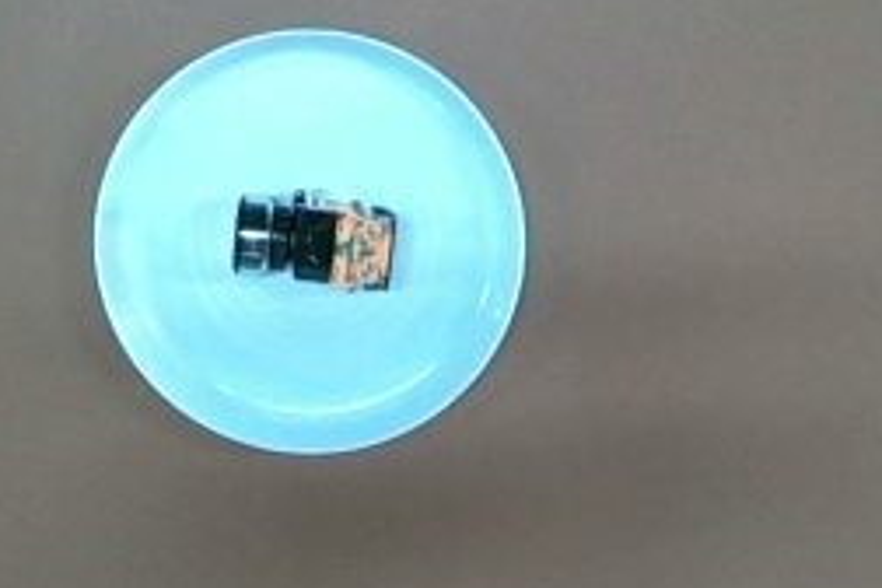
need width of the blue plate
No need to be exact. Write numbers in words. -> Nineteen centimetres
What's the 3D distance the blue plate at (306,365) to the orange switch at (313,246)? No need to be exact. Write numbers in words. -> Six centimetres
